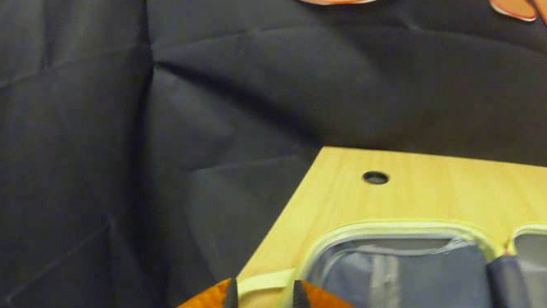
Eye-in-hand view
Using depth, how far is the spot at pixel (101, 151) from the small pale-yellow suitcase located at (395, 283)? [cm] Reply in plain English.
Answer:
I'd say 59.6cm.
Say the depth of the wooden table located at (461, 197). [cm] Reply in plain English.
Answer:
It's 41.3cm away.
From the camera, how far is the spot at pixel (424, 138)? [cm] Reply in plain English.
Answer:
It's 53.5cm away.
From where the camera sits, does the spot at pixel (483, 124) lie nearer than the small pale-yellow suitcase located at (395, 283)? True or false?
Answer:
false
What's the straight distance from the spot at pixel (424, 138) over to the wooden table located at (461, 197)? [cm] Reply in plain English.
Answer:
About 18.2cm.
